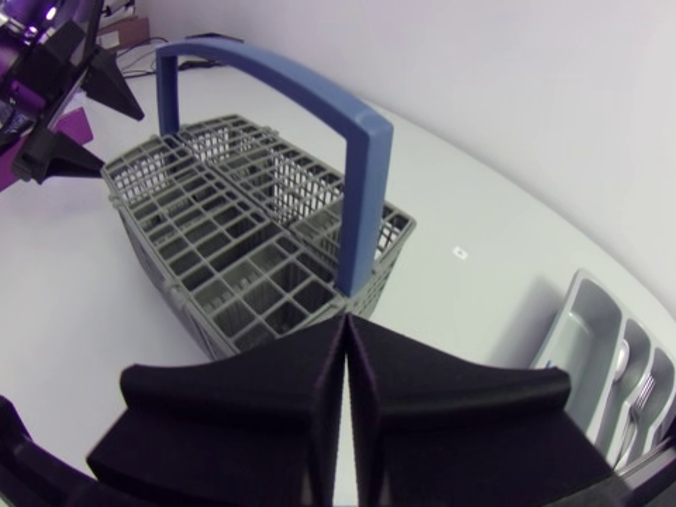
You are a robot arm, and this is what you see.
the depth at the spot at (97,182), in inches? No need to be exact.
About 15 in from the camera.
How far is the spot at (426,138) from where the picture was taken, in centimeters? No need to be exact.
About 58 cm from the camera.
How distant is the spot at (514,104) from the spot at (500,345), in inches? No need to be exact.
It comes to 16 in.
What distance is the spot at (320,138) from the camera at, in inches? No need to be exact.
Roughly 20 in.
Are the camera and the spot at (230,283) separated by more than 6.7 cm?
Yes.
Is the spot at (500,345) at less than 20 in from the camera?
Yes.
